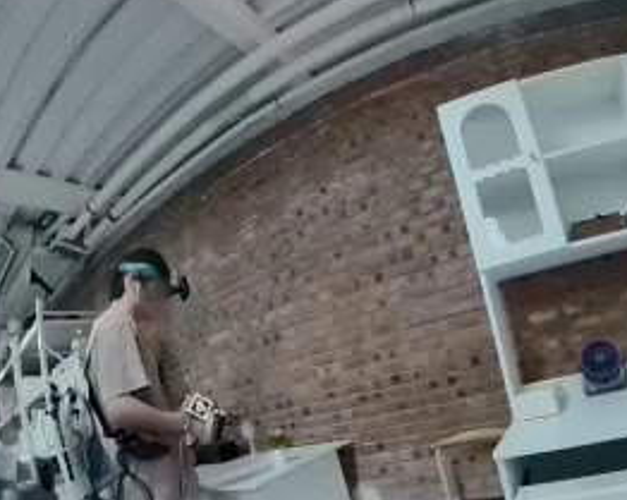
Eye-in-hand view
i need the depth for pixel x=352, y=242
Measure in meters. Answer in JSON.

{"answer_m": 1.792}

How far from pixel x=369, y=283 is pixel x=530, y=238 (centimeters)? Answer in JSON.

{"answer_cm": 80.6}

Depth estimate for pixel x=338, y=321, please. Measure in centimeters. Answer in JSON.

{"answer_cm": 174.7}

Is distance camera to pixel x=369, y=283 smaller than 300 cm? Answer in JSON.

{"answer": true}

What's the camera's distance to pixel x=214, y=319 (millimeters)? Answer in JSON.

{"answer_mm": 2274}

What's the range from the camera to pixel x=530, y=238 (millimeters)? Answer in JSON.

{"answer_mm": 1044}

